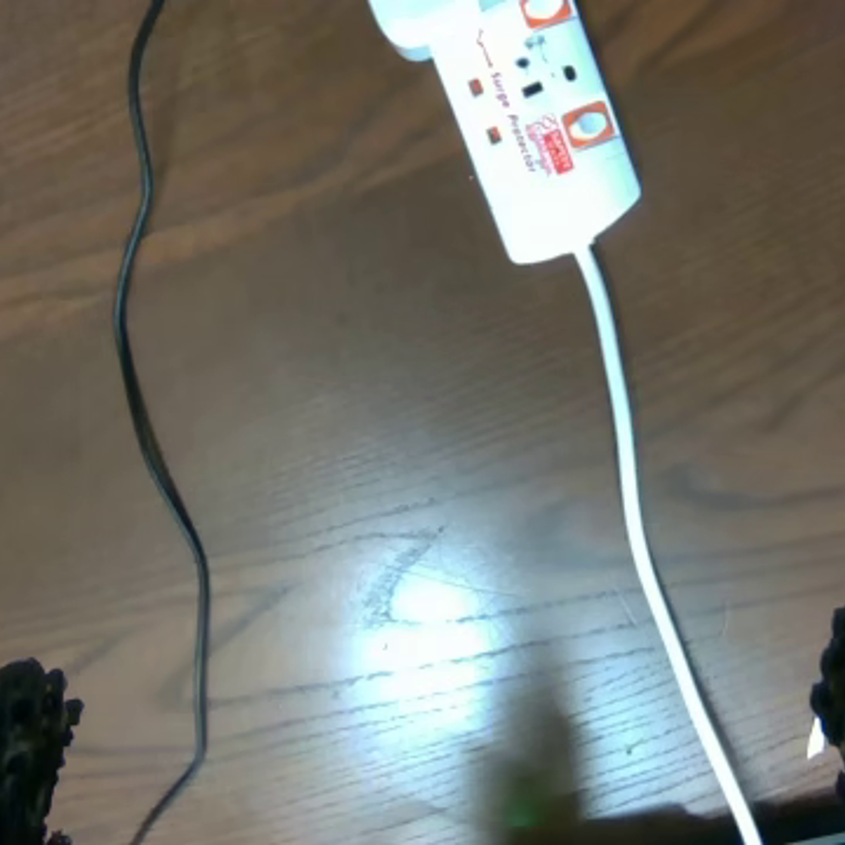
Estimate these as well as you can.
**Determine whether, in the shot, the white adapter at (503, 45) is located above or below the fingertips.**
above

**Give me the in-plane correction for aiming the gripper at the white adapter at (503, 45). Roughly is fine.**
right: 4 centimetres, up: 8 centimetres

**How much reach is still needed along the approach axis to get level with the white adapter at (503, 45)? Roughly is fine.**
29 centimetres

